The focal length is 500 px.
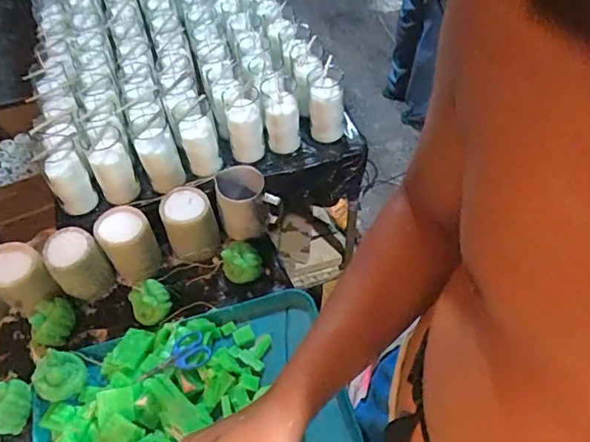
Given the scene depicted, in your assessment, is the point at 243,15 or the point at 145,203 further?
the point at 243,15

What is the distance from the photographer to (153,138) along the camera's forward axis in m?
0.815

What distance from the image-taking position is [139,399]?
0.669 m

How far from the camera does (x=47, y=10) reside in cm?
106.1

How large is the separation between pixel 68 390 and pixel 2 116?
119.7 centimetres

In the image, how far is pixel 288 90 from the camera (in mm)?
898

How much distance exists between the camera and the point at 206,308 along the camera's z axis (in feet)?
2.670

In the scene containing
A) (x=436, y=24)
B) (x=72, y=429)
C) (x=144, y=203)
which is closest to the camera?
(x=72, y=429)

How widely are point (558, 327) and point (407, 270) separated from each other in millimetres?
194

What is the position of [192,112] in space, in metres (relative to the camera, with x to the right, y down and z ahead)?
(-0.177, -0.187, 0.853)

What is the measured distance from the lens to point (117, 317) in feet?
2.622

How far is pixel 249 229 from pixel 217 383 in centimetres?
26.2

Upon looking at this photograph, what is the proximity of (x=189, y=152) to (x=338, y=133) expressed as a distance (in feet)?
0.965

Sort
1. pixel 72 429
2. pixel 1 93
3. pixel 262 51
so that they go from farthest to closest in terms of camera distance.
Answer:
pixel 1 93
pixel 262 51
pixel 72 429

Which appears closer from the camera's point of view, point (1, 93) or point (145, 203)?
point (145, 203)

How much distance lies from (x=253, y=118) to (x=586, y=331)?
2.337 feet

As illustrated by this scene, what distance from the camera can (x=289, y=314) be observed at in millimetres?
797

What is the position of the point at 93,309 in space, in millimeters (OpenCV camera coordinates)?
(-335, 148, 823)

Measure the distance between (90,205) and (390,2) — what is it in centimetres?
228.4

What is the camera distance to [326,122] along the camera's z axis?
37.28 inches

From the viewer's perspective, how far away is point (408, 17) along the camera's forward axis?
6.189ft

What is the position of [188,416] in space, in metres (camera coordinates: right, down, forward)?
(-0.146, 0.268, 0.679)

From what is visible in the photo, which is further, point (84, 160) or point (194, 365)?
point (84, 160)
